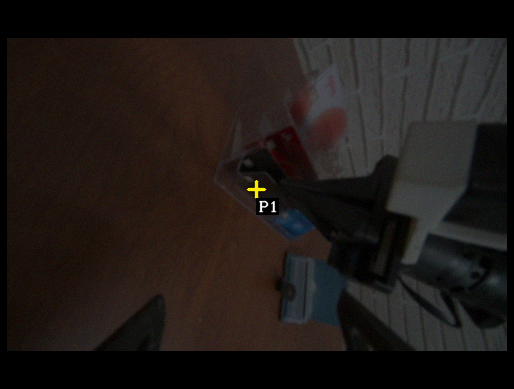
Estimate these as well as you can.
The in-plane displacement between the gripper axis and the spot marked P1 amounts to 0.7 centimeters right and 0.7 centimeters up.
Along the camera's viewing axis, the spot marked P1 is 20.4 centimeters out.
